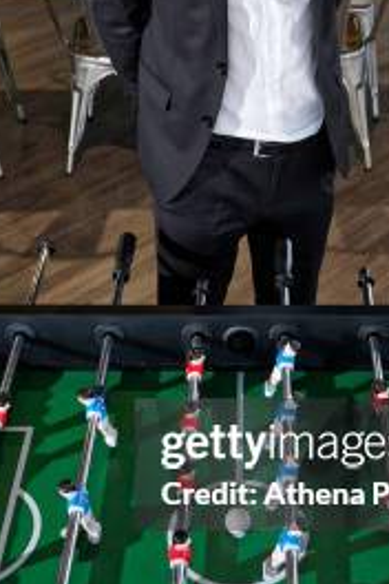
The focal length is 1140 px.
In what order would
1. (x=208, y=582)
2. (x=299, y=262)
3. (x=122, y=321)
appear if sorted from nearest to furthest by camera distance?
(x=208, y=582) < (x=122, y=321) < (x=299, y=262)

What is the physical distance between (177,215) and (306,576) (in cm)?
90

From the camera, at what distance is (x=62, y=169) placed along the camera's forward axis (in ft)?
14.0

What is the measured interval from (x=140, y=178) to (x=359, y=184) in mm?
807

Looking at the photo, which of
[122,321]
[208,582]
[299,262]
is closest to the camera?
[208,582]

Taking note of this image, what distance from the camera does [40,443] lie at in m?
1.85

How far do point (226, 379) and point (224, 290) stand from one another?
0.60 metres

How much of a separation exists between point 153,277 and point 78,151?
3.12ft

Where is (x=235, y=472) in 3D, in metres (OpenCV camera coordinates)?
(0.06, 0.25, 1.59)

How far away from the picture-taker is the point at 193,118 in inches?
84.1

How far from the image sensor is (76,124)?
4176mm

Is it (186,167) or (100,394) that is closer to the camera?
(100,394)

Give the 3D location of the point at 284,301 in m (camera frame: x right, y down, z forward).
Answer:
(0.16, 0.02, 2.04)

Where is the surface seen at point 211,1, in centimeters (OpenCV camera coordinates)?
(3, -52, 200)

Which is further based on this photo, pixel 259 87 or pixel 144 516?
pixel 259 87

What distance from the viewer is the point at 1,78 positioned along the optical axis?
5014 mm

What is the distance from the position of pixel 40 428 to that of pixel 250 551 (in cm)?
43

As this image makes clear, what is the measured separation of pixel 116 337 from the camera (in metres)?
1.92

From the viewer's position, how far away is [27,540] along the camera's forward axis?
67.2 inches

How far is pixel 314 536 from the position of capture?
1669 mm

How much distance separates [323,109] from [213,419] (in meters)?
0.69

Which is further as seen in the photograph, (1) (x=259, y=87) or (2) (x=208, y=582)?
(1) (x=259, y=87)

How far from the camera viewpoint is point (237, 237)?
237cm
